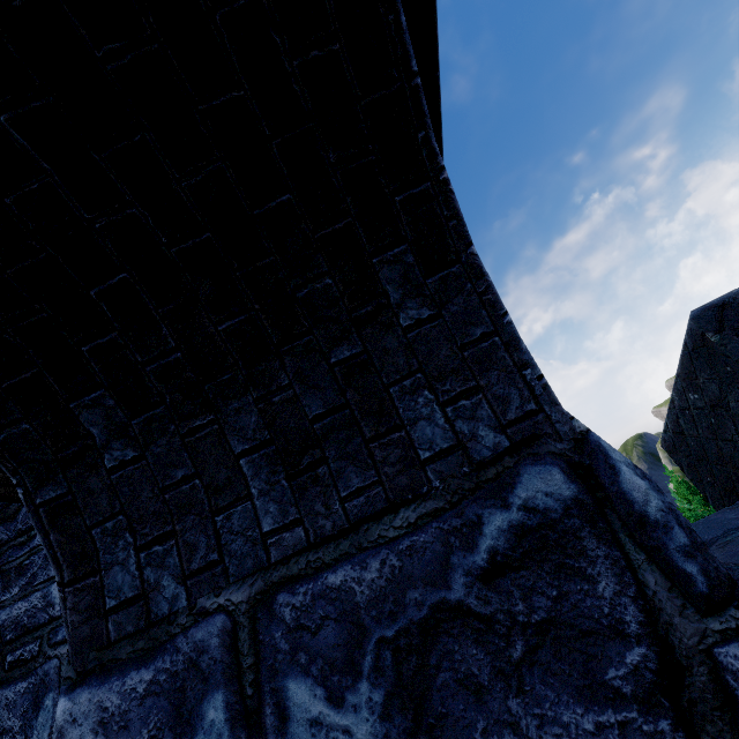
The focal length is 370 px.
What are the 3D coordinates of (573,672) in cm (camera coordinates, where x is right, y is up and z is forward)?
(60, -89, 108)

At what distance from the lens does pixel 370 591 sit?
1282mm

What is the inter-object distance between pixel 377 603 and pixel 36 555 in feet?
12.8

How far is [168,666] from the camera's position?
1321mm

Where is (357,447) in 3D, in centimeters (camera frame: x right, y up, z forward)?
(-5, -31, 148)

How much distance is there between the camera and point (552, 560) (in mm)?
1206

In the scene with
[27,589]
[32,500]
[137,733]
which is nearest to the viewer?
[137,733]

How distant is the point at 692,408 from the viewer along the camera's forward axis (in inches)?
95.7

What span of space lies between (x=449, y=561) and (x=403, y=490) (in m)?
0.28

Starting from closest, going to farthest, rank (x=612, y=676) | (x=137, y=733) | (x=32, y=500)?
(x=612, y=676)
(x=137, y=733)
(x=32, y=500)

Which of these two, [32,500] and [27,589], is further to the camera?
[27,589]

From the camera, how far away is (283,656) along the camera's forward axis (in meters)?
1.26

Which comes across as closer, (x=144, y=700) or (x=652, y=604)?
(x=652, y=604)

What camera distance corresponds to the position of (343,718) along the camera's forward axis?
1151mm

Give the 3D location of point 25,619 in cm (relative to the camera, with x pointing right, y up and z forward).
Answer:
(-297, -216, 319)

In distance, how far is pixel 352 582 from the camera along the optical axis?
131 centimetres

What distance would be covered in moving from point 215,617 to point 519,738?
3.43 feet

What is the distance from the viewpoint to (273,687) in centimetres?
123

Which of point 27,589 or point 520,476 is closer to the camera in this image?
point 520,476

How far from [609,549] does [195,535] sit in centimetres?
149

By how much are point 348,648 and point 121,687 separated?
851 millimetres

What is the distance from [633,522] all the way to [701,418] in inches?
69.6

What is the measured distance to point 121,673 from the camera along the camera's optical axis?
1345mm
